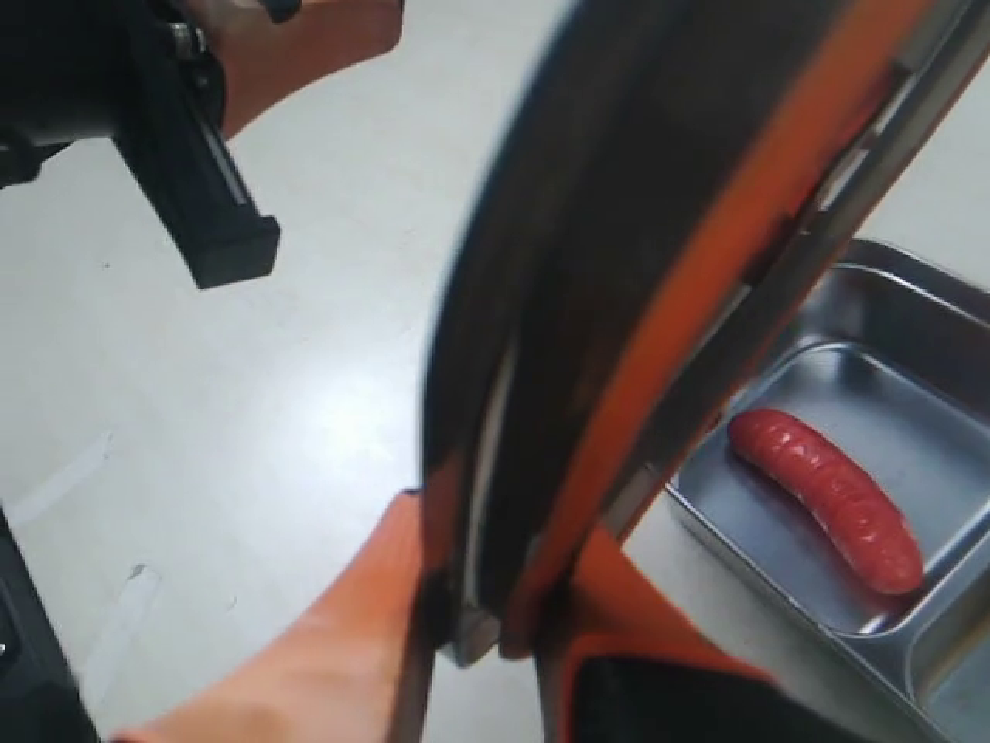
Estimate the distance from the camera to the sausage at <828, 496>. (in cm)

Maybe 31.5 centimetres.

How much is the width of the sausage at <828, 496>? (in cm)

The sausage at <828, 496>: about 2.9 centimetres.

